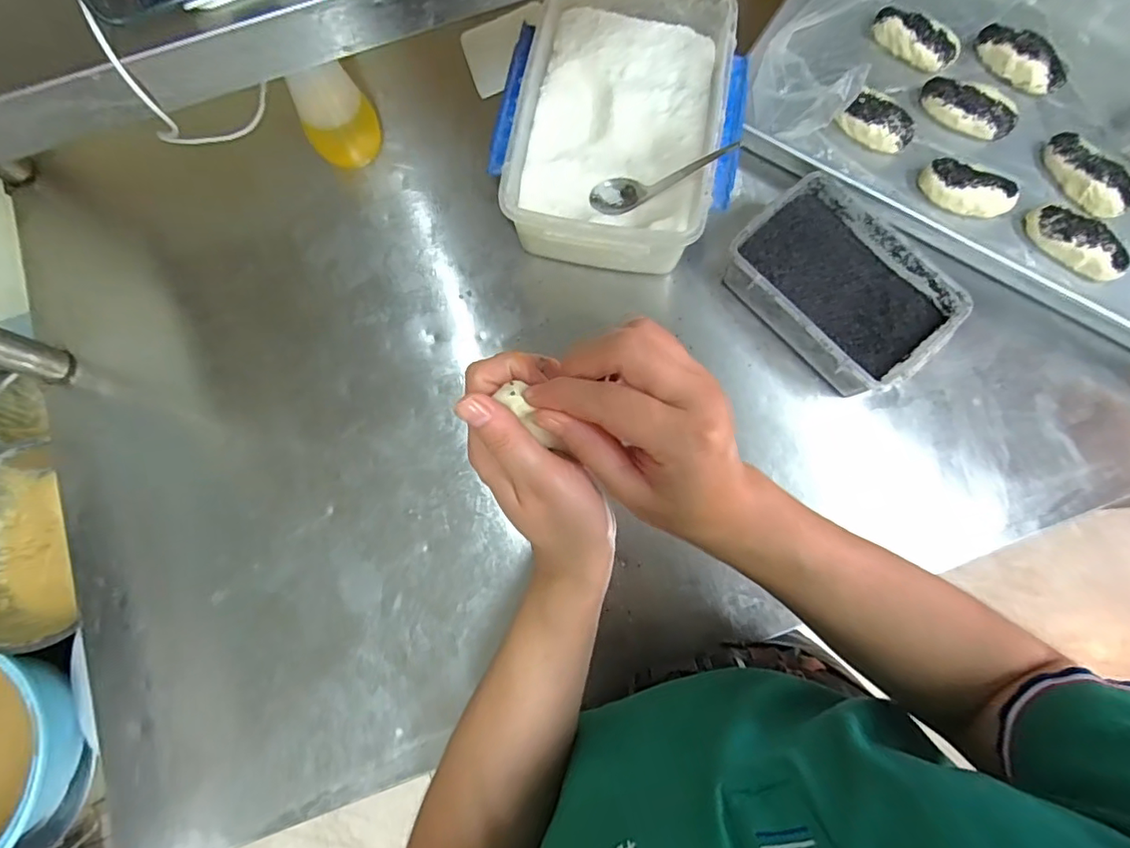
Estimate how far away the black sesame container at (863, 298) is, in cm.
57.5
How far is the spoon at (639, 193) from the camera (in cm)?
57.7
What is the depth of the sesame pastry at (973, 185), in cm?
60.9
